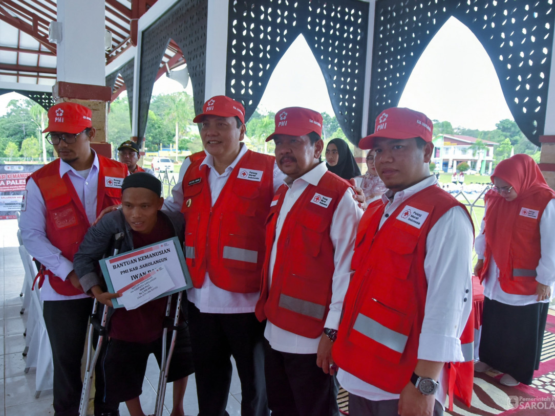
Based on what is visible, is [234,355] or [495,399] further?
[495,399]

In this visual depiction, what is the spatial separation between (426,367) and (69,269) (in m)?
1.67

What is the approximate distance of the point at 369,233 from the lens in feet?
4.67

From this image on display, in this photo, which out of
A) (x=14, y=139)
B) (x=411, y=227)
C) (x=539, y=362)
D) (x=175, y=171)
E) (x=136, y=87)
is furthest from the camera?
(x=14, y=139)

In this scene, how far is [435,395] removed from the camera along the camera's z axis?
1258 millimetres

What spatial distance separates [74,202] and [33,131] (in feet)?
155

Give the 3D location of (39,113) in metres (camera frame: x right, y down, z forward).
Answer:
(-23.88, -9.44, 37.19)

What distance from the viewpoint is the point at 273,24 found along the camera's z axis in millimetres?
5394

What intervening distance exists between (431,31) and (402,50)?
0.49 m

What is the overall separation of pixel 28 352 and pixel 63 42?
7.94ft

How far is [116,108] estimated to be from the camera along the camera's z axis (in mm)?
51442

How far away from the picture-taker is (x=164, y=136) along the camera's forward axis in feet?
134

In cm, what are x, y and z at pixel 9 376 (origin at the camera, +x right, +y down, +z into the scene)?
(-205, 129, 285)

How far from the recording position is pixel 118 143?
1901 inches

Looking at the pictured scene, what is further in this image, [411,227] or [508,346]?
[508,346]

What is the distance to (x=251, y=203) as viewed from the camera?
6.25 feet

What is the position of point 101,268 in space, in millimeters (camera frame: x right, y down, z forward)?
(-818, 281, 1728)

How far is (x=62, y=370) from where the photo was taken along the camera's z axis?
77.4 inches

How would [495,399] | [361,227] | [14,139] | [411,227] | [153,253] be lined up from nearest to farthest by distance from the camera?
1. [411,227]
2. [361,227]
3. [153,253]
4. [495,399]
5. [14,139]

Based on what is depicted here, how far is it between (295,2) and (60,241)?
5039 millimetres

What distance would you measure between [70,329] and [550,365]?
3939 mm

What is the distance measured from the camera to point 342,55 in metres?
6.09

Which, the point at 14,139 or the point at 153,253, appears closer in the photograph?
the point at 153,253
